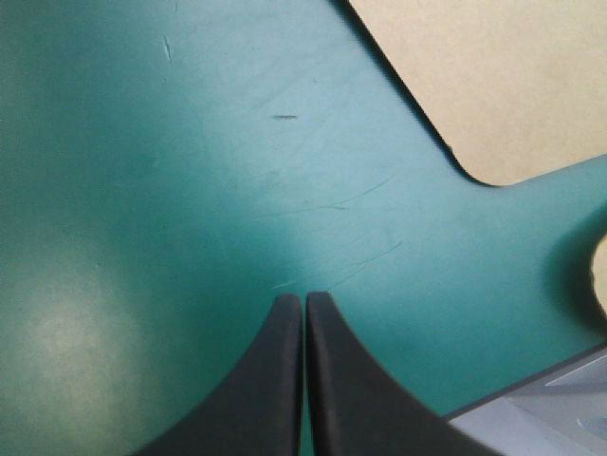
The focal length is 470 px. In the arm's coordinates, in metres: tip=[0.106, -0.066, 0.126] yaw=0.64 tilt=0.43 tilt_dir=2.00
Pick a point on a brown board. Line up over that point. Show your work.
Brown board: pixel (506, 76)
Spot straight below the gripper: (289, 296)
Error right in the image ≈ 0.091 m
Error up in the image ≈ 0.085 m
Image right, in the arm's axes = (cos(yaw), sin(yaw)) = (cos(0.64), sin(0.64)) = (0.802, 0.597)
Image up, in the arm's axes = (-sin(yaw), cos(yaw)) = (-0.597, 0.802)
Move = error right × image right + error up × image up = 0.091 × (0.802, 0.597) + 0.085 × (-0.597, 0.802) = (0.022, 0.122) m
Target = tip + move = (0.106, -0.066) + (0.022, 0.122) = (0.128, 0.056) m
Length of the move = √(0.022² + 0.122²) = 0.124 m
Lined up before moving (within 0.02 m)? 0.124 ≥ 0.02, so no
